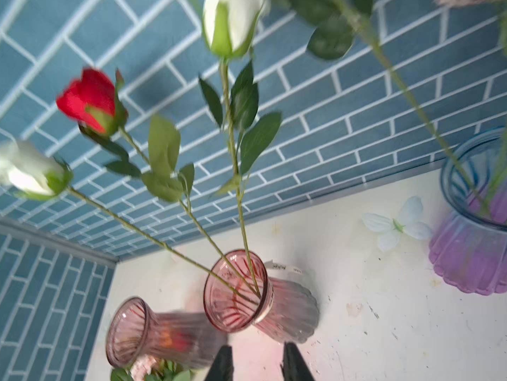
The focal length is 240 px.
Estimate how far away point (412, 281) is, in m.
0.40
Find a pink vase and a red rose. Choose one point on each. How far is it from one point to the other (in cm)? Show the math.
Pink vase: at (177, 337), depth ≈ 42.7 cm
Red rose: at (88, 101), depth ≈ 25.8 cm
Offset across the image ≈ 32.0 cm
Depth offset = 42.7 − 25.8 = 16.9 cm
Total distance = √(offset across the image² + depth offset²) = √(32.0² + 16.9²) = 36.2 cm
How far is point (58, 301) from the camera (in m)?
0.75
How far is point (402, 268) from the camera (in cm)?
41.3
